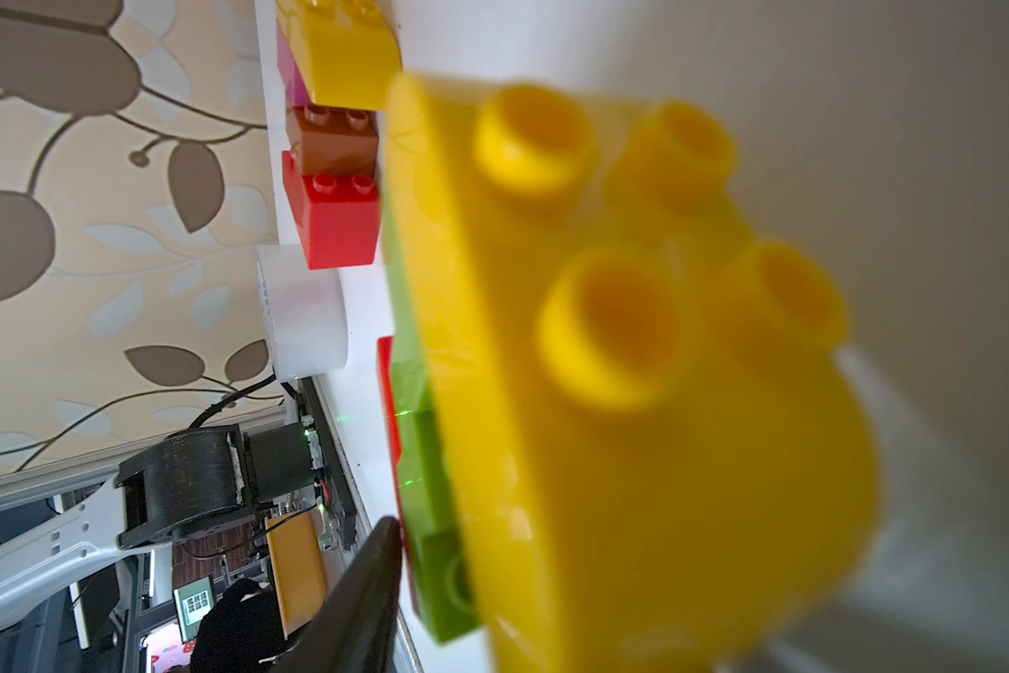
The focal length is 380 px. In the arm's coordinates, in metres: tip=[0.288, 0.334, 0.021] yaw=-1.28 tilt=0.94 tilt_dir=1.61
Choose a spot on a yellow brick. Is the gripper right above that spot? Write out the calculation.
Yellow brick: pixel (337, 33)
Going straight down, the gripper lands at: (536, 516)
Offset right in the image: about -0.088 m
Offset up in the image: about 0.130 m
Image right, in the arm's axes = (cos(yaw), sin(yaw)) = (cos(-1.28), sin(-1.28)) = (0.287, -0.958)
Image up, in the arm's axes = (-sin(yaw), cos(yaw)) = (0.958, 0.287)
Move = offset right * image right + offset up * image up = -0.088 * (0.287, -0.958) + 0.130 * (0.958, 0.287) = (0.099, 0.122) m
Target = tip + move = (0.288, 0.334) + (0.099, 0.122) = (0.387, 0.456) m
Length of the move = sqrt(0.099^2 + 0.122^2) = 0.157 m
Lined up (within 0.02 m)? 0.157 >= 0.02, so no
